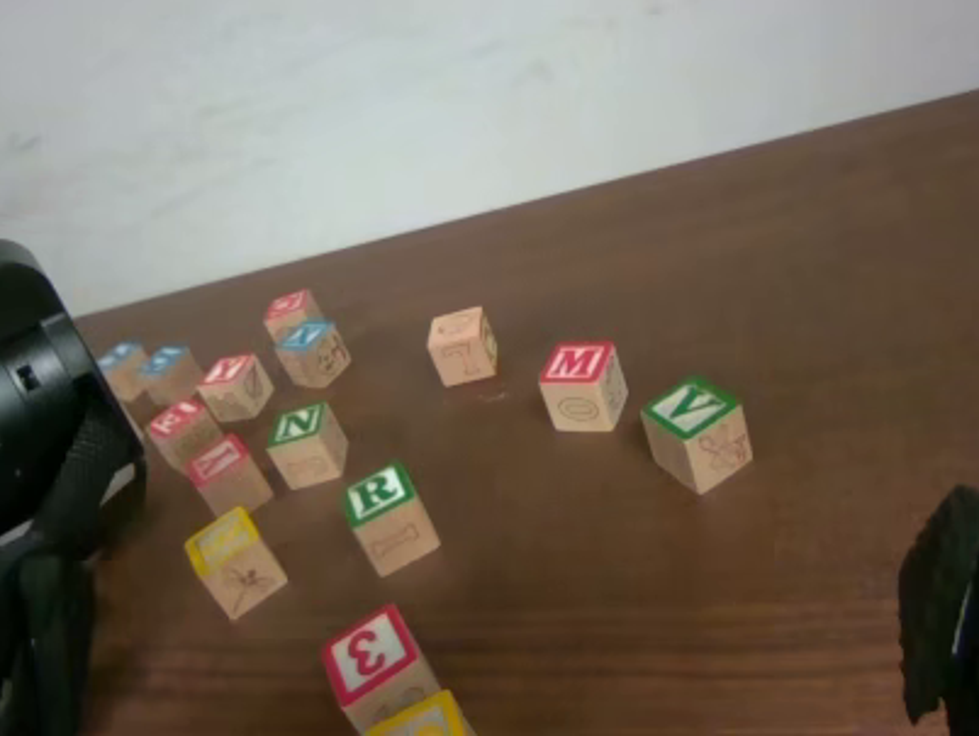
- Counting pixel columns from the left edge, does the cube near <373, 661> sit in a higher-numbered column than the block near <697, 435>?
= no
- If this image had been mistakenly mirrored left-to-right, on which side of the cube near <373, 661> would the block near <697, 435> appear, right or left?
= left
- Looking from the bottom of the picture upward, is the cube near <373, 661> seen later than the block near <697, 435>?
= no
